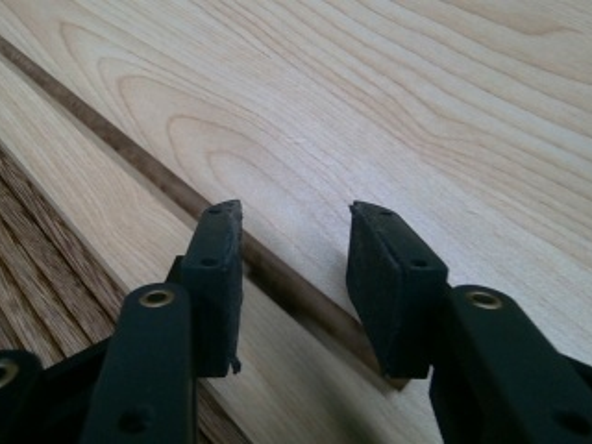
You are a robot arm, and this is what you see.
- Is it the case that the spot at pixel 60,254 lies farther from the camera than the spot at pixel 224,217?
= Yes.
- the spot at pixel 369,163 or the spot at pixel 394,424 nearer to camera
= spot at pixel 394,424
- From where this photo was taken, how far away is the spot at pixel 374,267? (in centimetres) Digits only.
= 8.1
